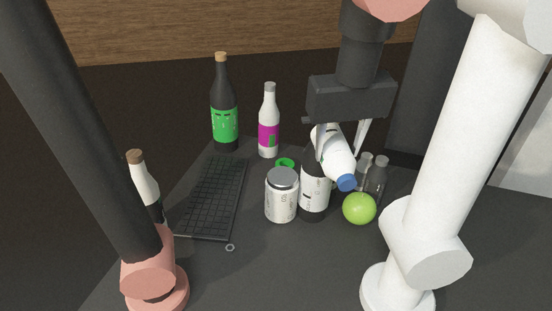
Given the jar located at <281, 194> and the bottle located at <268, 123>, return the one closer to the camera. The jar
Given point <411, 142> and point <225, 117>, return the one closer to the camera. Point <225, 117>
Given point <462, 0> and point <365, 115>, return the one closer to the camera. Point <462, 0>
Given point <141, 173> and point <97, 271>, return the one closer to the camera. Point <141, 173>
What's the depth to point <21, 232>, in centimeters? 159.3 cm
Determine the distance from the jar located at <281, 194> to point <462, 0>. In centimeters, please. 51.3 cm
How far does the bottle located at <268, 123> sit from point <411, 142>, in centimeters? 145.8 cm
